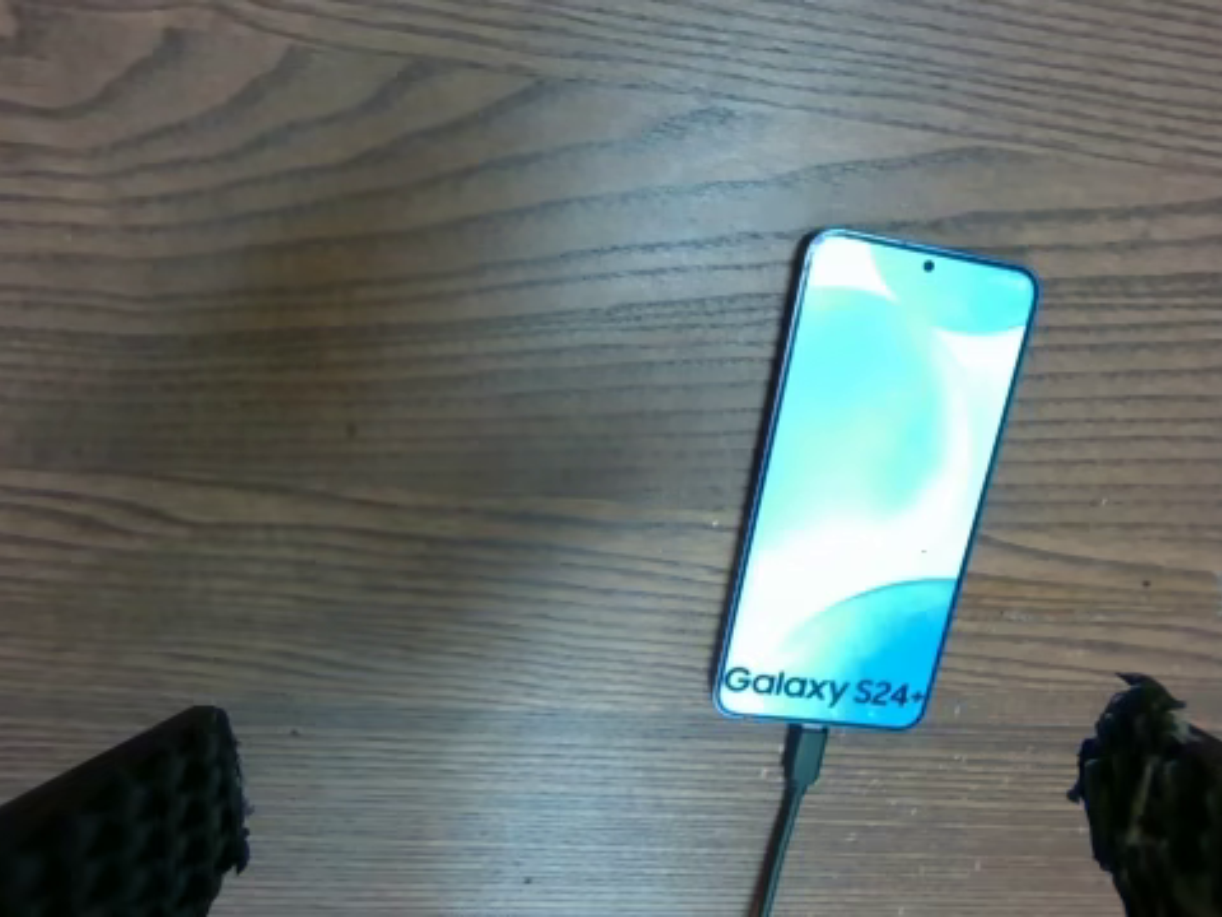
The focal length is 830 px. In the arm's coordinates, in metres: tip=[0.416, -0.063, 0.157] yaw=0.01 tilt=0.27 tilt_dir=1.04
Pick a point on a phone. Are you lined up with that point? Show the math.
Phone: at (910, 314)
Where the gripper would land: (564, 454)
Error right in the image ~ 0.103 m
Error up in the image ~ 0.043 m
Image right, in the arm's axes = (cos(yaw), sin(yaw)) = (cos(0.01), sin(0.01)) = (1.000, 0.010)
Image up, in the arm's axes = (-sin(yaw), cos(yaw)) = (-0.010, 1.000)
Move = error right * image right + error up * image up = 0.103 * (1.000, 0.010) + 0.043 * (-0.010, 1.000) = (0.103, 0.044) m
Target = tip + move = (0.416, -0.063) + (0.103, 0.044) = (0.519, -0.019) m
Length of the move = sqrt(0.103**2 + 0.044**2) = 0.112 m
Lined up (within 0.02 m)? 0.112 >= 0.02, so no
